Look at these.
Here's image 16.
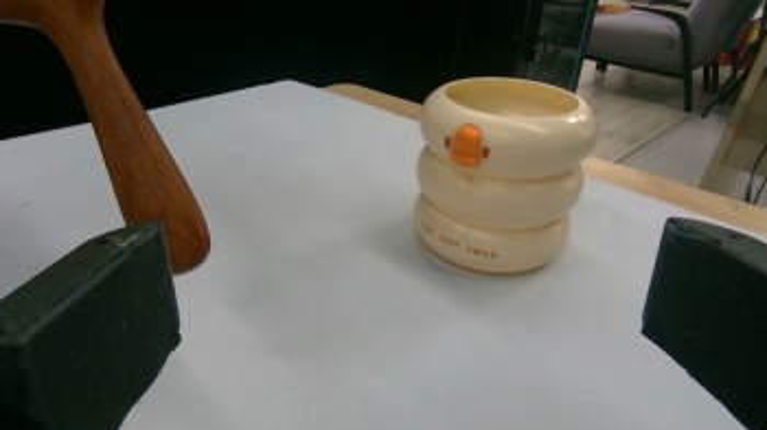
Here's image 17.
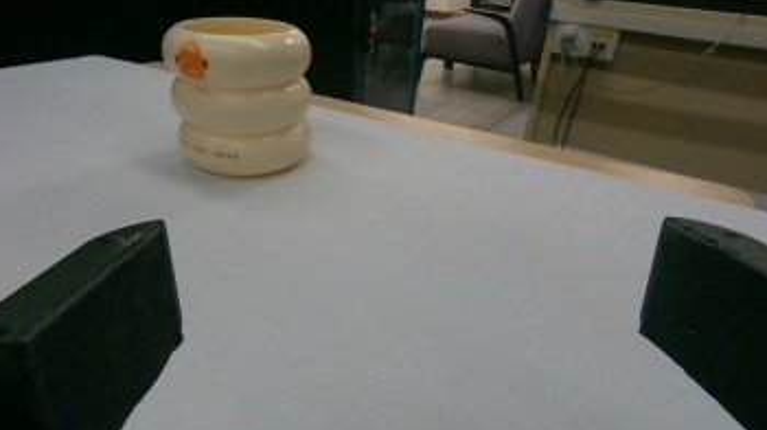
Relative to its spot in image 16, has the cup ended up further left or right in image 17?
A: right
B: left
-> B
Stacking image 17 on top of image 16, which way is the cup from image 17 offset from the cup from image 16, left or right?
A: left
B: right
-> A
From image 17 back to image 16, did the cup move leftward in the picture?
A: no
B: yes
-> A
